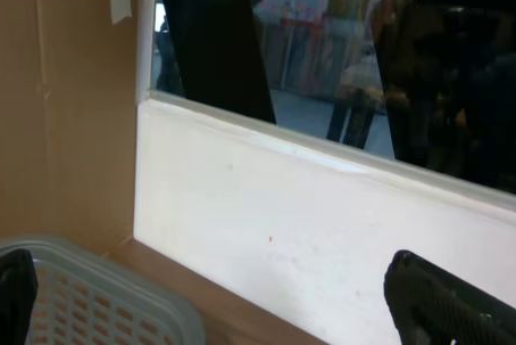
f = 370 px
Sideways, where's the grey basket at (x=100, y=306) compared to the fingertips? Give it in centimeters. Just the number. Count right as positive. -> -13.2
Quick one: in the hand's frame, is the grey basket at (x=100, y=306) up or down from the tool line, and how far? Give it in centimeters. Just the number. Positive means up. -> -30.9
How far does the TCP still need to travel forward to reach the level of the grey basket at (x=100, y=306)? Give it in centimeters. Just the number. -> 24.4
